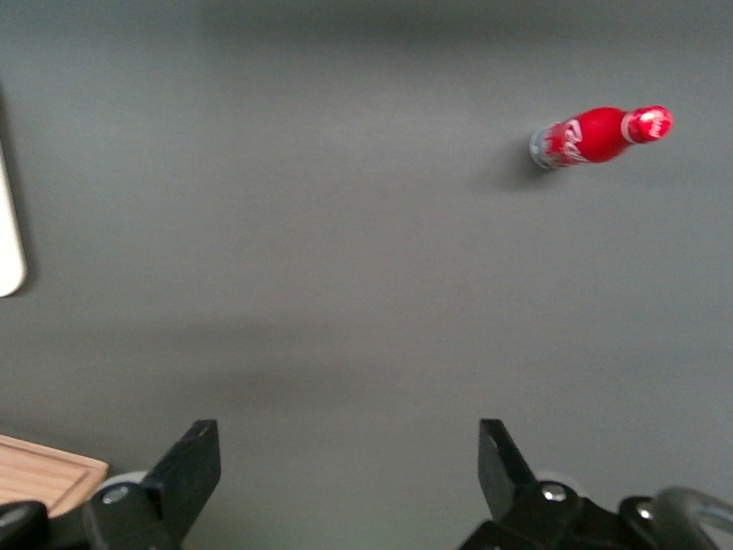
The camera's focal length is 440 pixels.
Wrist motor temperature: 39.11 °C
Figure out whether the spot at pixel <583, 261> or the bottle located at <598, 135> is nearer the camera.

The bottle located at <598, 135>.

Let me know the depth of the spot at pixel <9, 390>. [millimetres]

Approx. 528 mm.

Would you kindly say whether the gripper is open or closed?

It is open.

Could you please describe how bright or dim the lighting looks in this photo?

Fairly dim, with soft shadows.

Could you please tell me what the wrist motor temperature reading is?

The wrist motor temperature is 39.11 °C.

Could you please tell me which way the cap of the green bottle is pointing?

The bottle is actually red.

